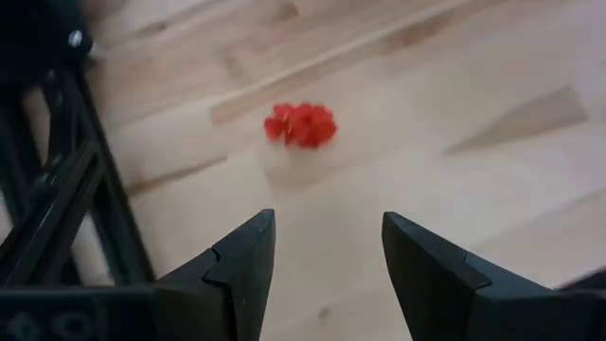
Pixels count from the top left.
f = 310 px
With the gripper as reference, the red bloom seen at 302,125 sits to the left.
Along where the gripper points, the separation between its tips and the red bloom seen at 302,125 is 0.13 meters.
